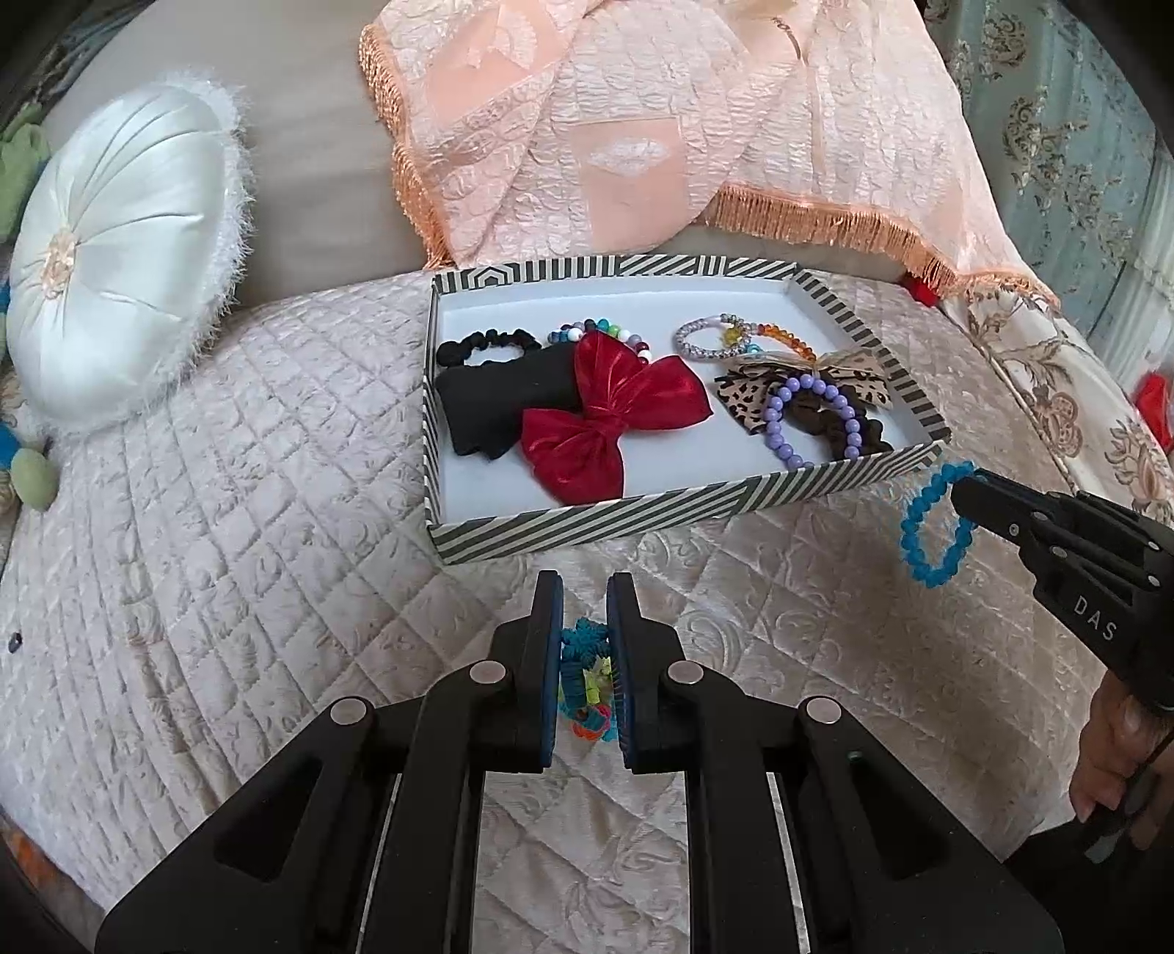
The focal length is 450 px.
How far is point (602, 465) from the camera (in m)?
0.227
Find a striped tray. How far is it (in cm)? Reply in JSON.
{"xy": [478, 538], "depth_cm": 19.0}
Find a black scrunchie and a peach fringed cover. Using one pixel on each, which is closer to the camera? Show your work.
Black scrunchie: at (486, 395), depth ≈ 22.5 cm
Peach fringed cover: at (548, 127), depth ≈ 32.0 cm
Compare the depths: 22.5 < 32.0
Closer: black scrunchie
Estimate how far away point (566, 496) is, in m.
0.224
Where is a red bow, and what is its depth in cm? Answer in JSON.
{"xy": [572, 452], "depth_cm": 22.7}
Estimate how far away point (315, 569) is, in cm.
20.1
